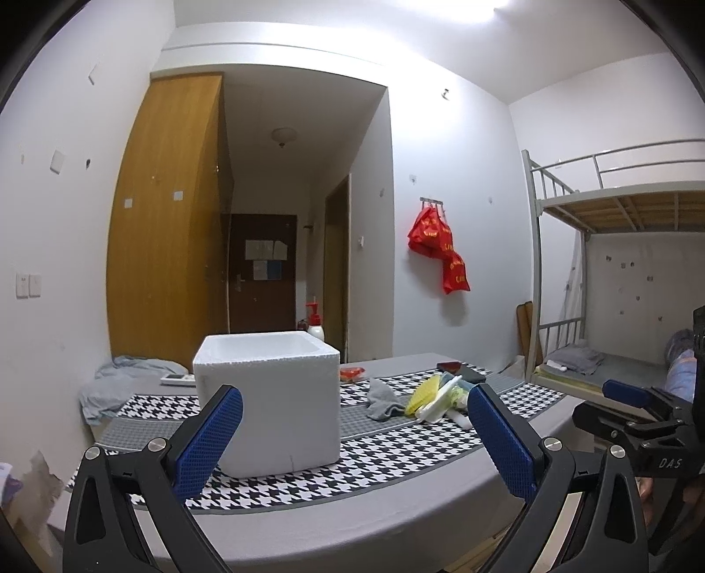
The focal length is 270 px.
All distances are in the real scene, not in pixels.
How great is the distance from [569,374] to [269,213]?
13.651ft

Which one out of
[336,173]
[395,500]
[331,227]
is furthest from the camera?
[331,227]

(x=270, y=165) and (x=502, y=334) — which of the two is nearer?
(x=502, y=334)

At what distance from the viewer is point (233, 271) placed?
3762 millimetres

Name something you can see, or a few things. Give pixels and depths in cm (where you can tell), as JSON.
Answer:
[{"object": "grey sock", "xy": [384, 399], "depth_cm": 52.5}, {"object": "blue-grey cloth", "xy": [119, 384]}, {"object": "yellow cloth", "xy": [423, 390], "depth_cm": 51.3}, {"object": "white foam box", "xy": [269, 397], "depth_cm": 29.4}]

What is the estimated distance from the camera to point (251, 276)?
3.869 metres

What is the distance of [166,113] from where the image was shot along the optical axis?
1138mm

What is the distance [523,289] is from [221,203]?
3.261 meters

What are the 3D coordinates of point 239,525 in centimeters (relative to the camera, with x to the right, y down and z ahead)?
(-12.0, 22.8, 19.5)

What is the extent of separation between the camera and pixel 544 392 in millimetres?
513

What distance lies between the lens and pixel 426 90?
1717 mm

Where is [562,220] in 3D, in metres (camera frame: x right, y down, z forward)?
(1.503, -0.627, 1.461)

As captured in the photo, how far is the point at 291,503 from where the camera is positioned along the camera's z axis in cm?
24.5

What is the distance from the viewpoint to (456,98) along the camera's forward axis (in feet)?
6.032

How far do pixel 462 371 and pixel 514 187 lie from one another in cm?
238.2

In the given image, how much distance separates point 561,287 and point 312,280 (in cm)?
306.4

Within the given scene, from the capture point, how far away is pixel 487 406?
92 millimetres

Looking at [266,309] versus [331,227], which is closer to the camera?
[331,227]
